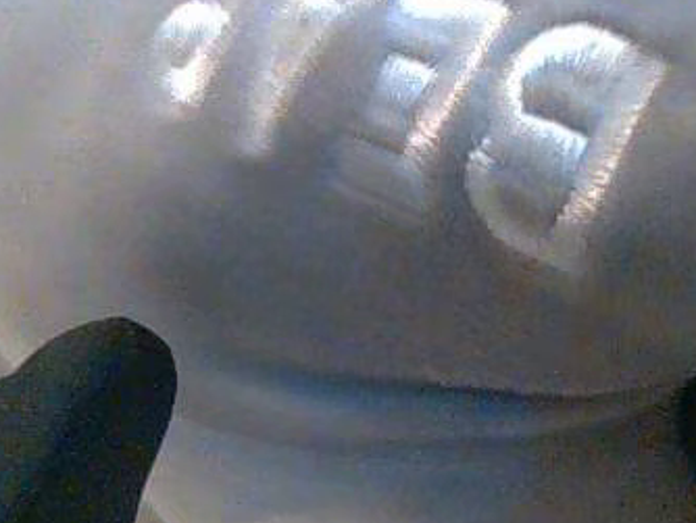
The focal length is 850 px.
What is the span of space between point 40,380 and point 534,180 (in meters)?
0.049

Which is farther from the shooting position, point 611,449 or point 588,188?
point 611,449

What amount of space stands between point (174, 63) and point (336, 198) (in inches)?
1.11

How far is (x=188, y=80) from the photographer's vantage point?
9.9 cm

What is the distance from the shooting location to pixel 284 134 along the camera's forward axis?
3.49 inches

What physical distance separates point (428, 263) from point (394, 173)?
0.42 inches

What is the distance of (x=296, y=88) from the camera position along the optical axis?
8.7 cm

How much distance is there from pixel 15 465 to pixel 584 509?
0.069 meters

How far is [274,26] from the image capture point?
0.092m

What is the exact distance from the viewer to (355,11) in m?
0.087

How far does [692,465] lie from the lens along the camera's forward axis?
0.093 meters

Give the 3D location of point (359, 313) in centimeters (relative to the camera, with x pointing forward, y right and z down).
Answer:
(9.8, 0.1, 0.6)

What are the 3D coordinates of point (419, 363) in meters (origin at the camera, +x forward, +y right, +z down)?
(0.102, 0.009, 0.012)

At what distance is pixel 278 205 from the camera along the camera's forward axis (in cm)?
9.4

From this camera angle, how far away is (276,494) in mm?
121

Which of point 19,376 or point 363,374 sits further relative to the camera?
point 363,374

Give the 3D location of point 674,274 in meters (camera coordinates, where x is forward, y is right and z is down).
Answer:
(0.075, 0.029, 0.001)

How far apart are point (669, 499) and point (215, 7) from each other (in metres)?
0.078

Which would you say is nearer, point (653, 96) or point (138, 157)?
point (653, 96)

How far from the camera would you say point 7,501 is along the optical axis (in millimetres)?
64
